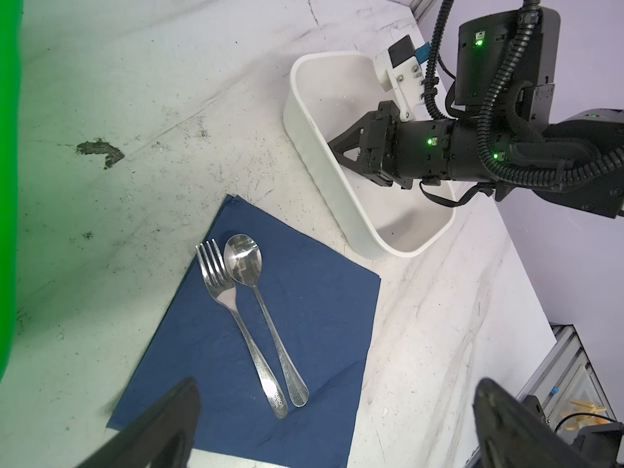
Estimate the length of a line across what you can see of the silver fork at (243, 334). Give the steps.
Actual span ≈ 16.8 cm
Opposite edges: (201, 244), (282, 418)
Span in pixels = √((282 - 201)² + (418 - 244)²) = 192 px
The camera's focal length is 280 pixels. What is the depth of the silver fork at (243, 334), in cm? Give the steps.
Distance from the camera = focal length · actual span / span in pixels = 280 · 16.8 / 192 = 24.5 cm
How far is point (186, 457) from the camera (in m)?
0.09
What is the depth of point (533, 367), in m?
0.46
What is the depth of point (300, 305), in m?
0.29
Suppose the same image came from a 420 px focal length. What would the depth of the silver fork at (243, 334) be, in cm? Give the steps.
Distance from the camera = focal length · actual span / span in pixels = 420 · 16.8 / 192 = 36.8 cm
